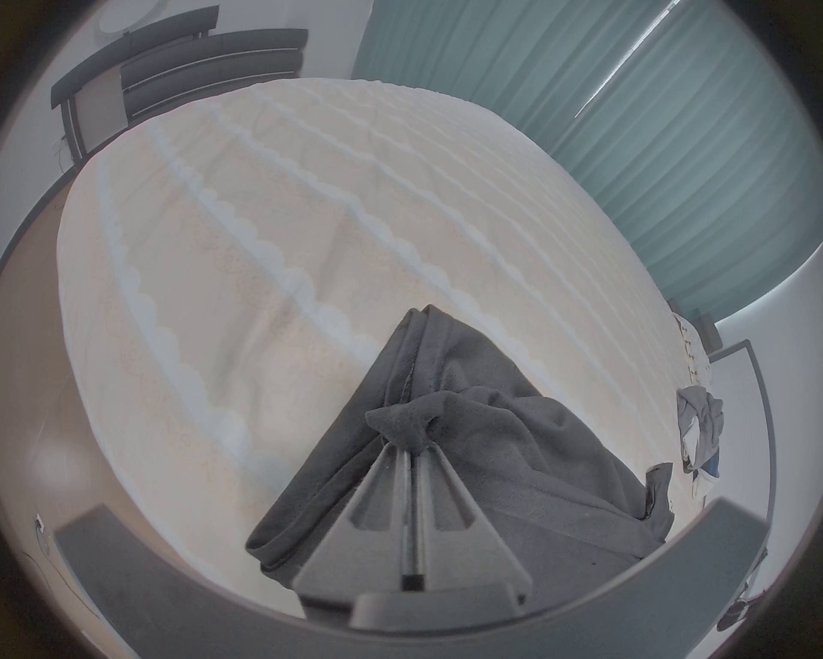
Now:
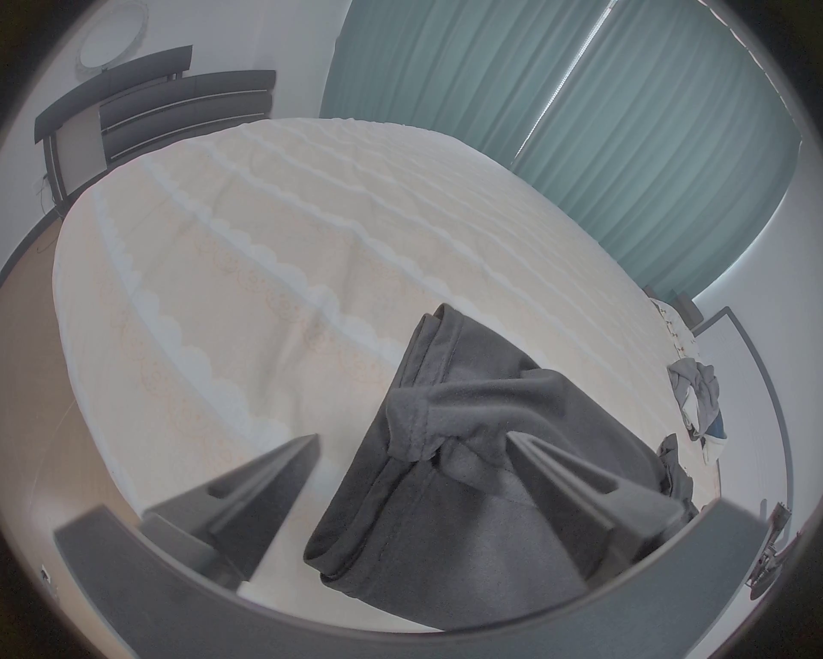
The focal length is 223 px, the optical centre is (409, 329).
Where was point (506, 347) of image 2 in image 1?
[501, 356]
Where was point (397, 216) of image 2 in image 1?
[404, 191]
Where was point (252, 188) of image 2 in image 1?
[250, 154]
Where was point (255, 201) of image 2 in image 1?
[250, 168]
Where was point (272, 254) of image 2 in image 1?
[255, 229]
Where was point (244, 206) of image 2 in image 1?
[237, 174]
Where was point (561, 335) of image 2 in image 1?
[570, 346]
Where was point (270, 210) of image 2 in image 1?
[263, 178]
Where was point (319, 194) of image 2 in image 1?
[321, 161]
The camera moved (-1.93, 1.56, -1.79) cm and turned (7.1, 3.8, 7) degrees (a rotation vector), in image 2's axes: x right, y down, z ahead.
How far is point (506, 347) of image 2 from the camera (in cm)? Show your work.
In image 1: (501, 356)
Lens distortion: small
With the camera's turn undone = (501, 356) rotated by (-7.1, -3.8, -7) degrees = (490, 373)
Disparity in y = 373 - 347 = 26 px
Pixels from centre = 373 - 329 = 44 px
Depth = (focal length * move down - pixels from centre * move ahead) / disparity = (223 * 1.56 - 44 * (-1.79)) / 26 = (347.88 - (-78.76)) / 26 = 426.64 / 26 = 16.4 cm
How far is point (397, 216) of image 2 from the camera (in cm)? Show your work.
In image 1: (404, 191)
Lens distortion: too large to triangulate
Depth by eye ~ 22.4 cm
